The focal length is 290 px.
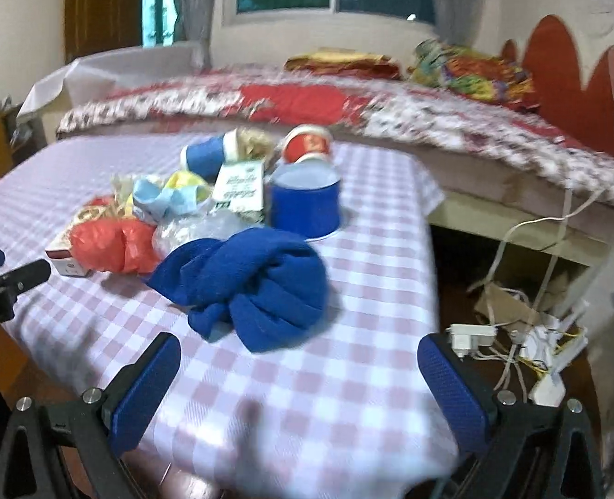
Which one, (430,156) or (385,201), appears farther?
(430,156)

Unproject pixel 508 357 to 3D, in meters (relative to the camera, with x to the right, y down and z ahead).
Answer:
(0.556, 0.293, 0.595)

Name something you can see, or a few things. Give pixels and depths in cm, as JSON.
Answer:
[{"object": "checkered table", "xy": [340, 396], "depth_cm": 15.5}, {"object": "blue cloth", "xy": [249, 284], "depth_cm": 18.0}, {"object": "orange bag", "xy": [112, 246], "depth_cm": 19.3}]

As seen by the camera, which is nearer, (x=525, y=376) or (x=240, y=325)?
(x=240, y=325)

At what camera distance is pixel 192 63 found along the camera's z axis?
1.533 meters

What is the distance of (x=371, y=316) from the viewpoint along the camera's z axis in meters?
0.205

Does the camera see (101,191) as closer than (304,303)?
No

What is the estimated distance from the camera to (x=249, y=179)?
303mm

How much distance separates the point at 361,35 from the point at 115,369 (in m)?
2.246

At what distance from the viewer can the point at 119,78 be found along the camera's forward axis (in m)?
0.965

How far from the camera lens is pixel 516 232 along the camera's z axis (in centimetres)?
55.9

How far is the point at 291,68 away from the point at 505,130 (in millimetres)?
947

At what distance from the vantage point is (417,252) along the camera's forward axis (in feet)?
0.863

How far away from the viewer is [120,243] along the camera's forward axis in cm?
20.1

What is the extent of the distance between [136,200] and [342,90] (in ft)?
1.757

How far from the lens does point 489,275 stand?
2.031 ft

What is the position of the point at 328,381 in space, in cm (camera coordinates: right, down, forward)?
(1.4, 8.2, 16.4)

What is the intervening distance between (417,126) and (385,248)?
1.182 ft
